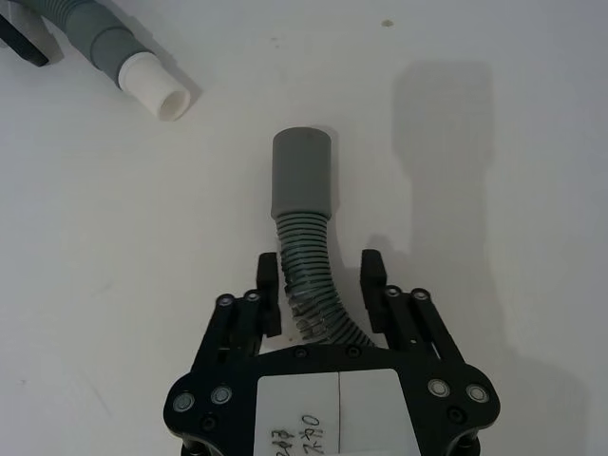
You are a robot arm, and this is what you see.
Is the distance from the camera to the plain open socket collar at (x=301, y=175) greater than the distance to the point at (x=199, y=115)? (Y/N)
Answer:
N
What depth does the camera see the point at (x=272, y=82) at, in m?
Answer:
Estimated at 0.208 meters.
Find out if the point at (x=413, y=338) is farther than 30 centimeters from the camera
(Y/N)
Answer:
N
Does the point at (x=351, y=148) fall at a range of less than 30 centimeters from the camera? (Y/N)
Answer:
Y
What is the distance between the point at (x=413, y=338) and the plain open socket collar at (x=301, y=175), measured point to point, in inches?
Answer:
I get 3.4 inches.
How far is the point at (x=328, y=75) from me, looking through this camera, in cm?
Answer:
I'd estimate 20.4 centimeters.
